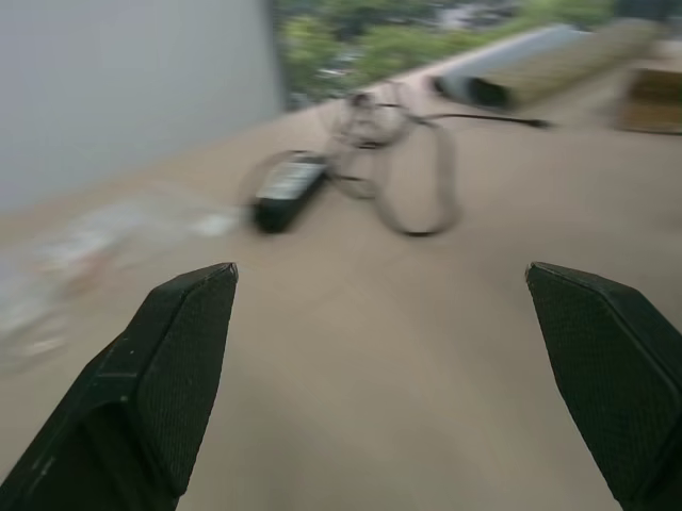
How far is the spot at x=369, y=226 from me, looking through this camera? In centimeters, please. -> Looks like 40.3 cm.
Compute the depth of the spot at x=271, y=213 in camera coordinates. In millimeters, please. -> Somewhere near 397 mm.
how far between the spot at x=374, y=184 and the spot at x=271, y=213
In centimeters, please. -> Roughly 12.6 cm in a straight line.
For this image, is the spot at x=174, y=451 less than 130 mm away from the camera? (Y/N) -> Y.
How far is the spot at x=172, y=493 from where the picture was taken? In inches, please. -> Depth: 2.6 in.
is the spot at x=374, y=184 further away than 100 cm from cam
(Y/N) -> N.
